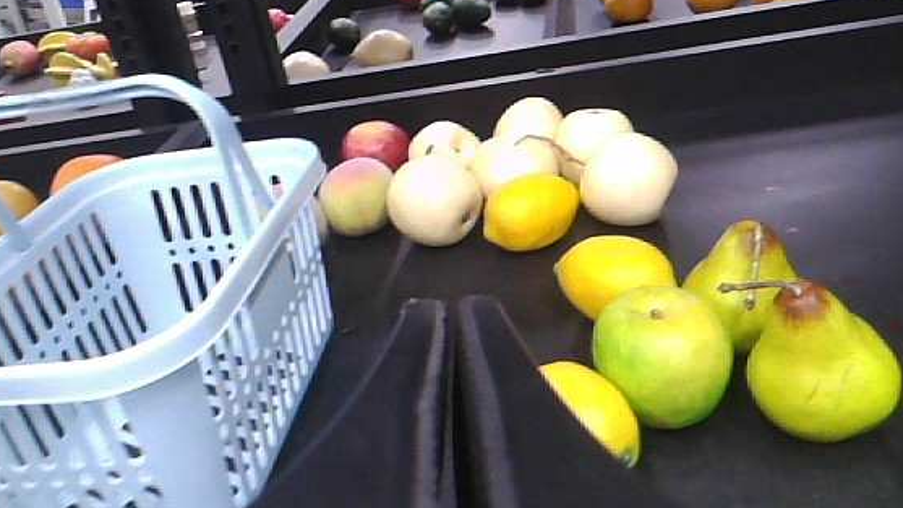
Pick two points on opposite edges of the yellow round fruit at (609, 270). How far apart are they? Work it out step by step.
Actual size ≈ 7.3 cm
Edges: (563, 290), (659, 249)
Apparent size = √((659 - 563)² + (290 - 249)²) = 104 px
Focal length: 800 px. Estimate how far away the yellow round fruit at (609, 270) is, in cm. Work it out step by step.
Depth = focal length · actual size / apparent size = 800 · 7.3 / 104 = 56.2 cm
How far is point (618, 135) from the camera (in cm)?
71.3
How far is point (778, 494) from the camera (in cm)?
42.4
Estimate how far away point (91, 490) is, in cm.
42.6
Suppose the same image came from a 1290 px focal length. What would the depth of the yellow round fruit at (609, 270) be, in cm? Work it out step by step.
Depth = focal length · actual size / apparent size = 1290 · 7.3 / 104 = 90.5 cm
